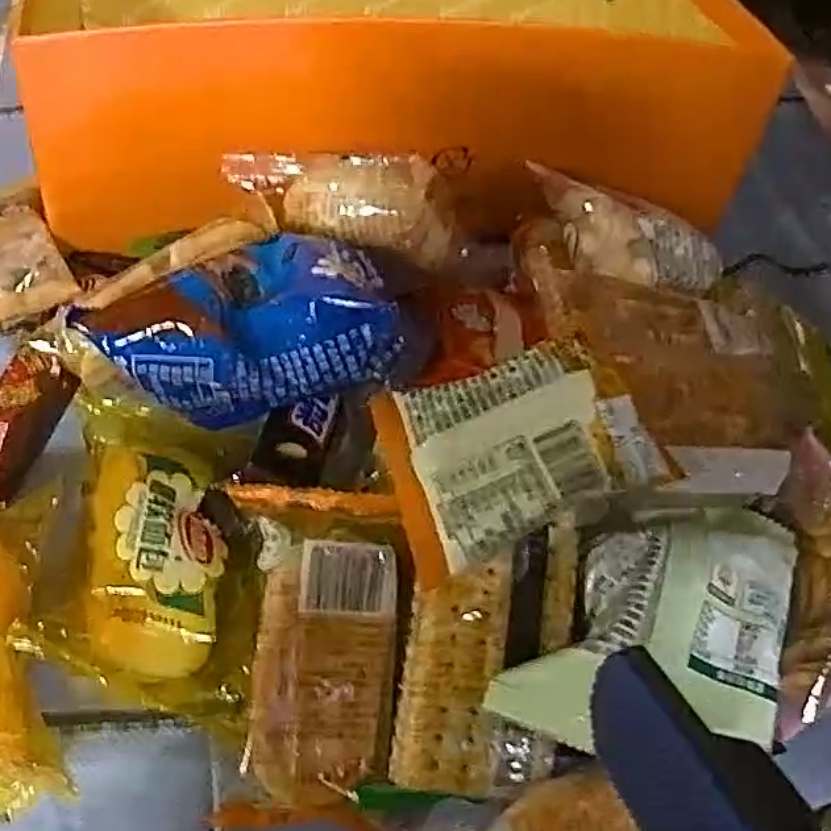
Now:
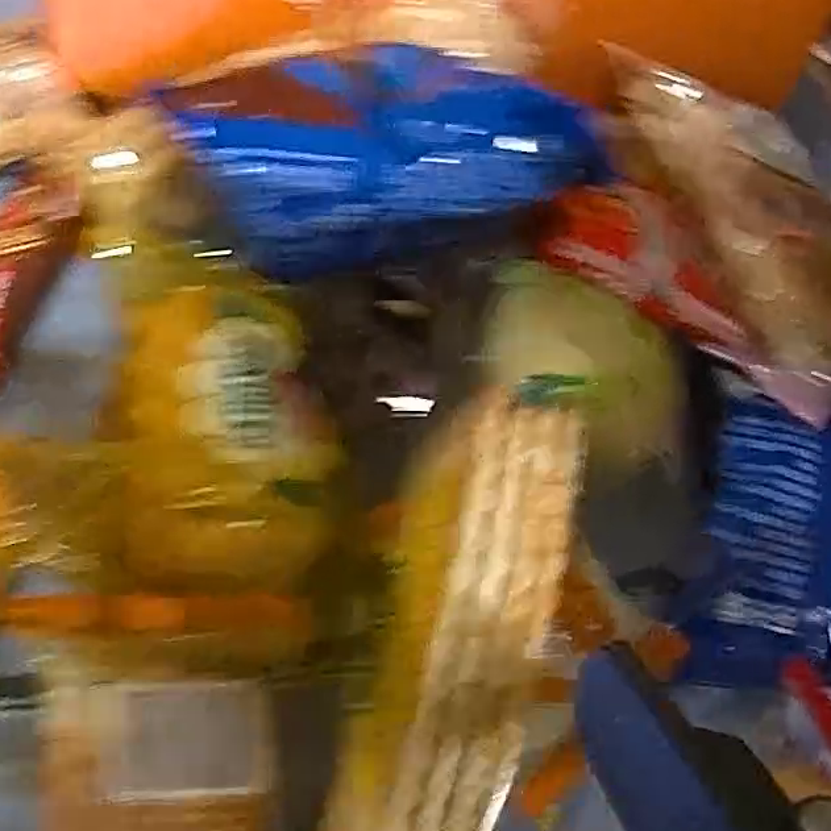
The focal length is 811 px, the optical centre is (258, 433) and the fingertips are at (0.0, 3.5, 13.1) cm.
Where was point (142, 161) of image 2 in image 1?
[79, 351]
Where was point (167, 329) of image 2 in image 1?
[111, 477]
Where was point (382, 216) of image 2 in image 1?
[245, 399]
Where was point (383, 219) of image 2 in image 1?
[246, 400]
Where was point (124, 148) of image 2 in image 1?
[63, 341]
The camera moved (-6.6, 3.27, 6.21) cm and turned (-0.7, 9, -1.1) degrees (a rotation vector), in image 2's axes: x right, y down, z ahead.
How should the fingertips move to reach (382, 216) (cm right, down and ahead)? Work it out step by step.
Match in image 1: (245, 399)
Lens distortion: small
Without the rotation = (245, 399) rotated by (0.7, -9, 1.1) degrees = (117, 387)
Parallax in x = 117 - 382 = -265 px
Pixels from centre = 117 - 258 = -141 px
Depth = (focal length · move right - pixels from centre · move ahead) / parallax = (811 · (-6.6) - (-141) · 6.21) / (-265) = (-5352.6 - (-875.61)) / (-265) = -4476.99 / (-265) = 16.9 cm
Right of the camera ≈ 2.7 cm
Down from the camera ≈ -4.7 cm
Offset = (right, down, depth) - fingertips = (2.7, -4.7, 16.9) - (0.0, 3.5, 13.1) = (2.7, -8.2, 3.8) cm
Between the fingers? no
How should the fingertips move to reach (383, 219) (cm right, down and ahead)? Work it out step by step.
Match in image 1: (246, 400)
Lens distortion: small
Without the rotation = (246, 400) rotated by (0.7, -9, 1.1) degrees = (118, 388)
Parallax in x = 118 - 383 = -265 px
Pixels from centre = 118 - 258 = -140 px
Depth = (focal length · move right - pixels from centre · move ahead) / parallax = (811 · (-6.6) - (-140) · 6.21) / (-265) = (-5352.6 - (-869.4)) / (-265) = -4483.2 / (-265) = 16.9 cm
Right of the camera ≈ 2.7 cm
Down from the camera ≈ -4.6 cm
Offset = (right, down, depth) - fingertips = (2.7, -4.6, 16.9) - (0.0, 3.5, 13.1) = (2.7, -8.1, 3.8) cm
Between the fingers? no
